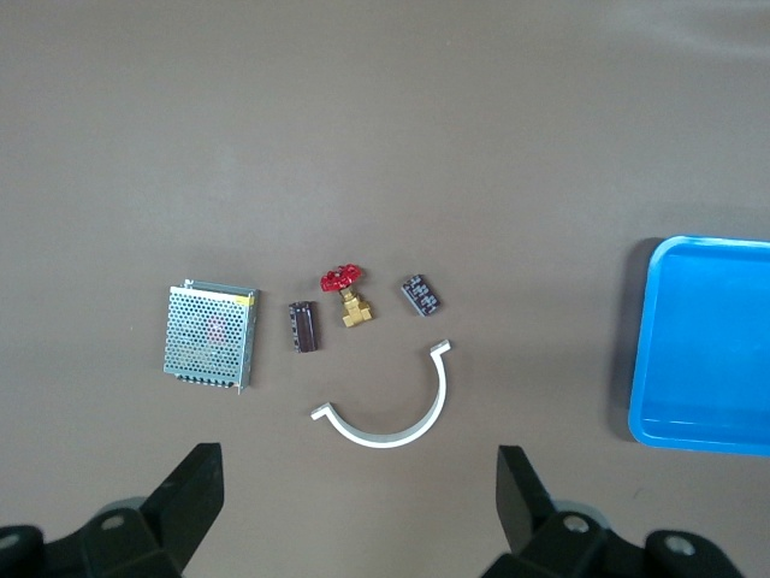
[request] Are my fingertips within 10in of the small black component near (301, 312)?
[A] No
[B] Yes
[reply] A
